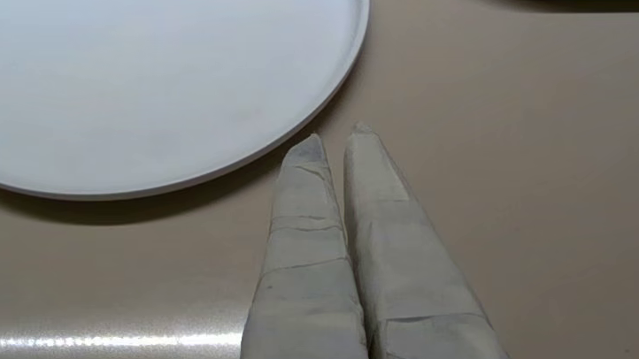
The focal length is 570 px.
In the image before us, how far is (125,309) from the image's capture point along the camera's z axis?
21.6 centimetres

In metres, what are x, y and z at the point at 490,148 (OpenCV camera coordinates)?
(0.078, -0.014, 0.263)

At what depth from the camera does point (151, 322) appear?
214 mm

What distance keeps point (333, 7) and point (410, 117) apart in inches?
3.00

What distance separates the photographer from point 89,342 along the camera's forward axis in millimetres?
208

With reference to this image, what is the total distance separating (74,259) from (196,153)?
0.067 meters

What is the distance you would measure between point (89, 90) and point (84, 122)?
20mm

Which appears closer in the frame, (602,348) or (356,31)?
(602,348)

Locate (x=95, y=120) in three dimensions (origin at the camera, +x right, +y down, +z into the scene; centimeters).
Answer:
(-10.3, -2.7, 25.7)

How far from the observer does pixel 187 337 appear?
0.693ft

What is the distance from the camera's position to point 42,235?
231 millimetres

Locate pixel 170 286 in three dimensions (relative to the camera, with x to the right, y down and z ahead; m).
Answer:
(-0.059, 0.042, 0.222)

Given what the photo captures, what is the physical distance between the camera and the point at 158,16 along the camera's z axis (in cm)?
29.7

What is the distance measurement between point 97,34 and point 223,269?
0.482 feet

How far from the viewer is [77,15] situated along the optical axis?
0.971 feet

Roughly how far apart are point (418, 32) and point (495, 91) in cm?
5.3

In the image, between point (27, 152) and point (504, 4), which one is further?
point (504, 4)

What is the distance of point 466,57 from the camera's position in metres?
0.296

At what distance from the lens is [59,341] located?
20.8 cm
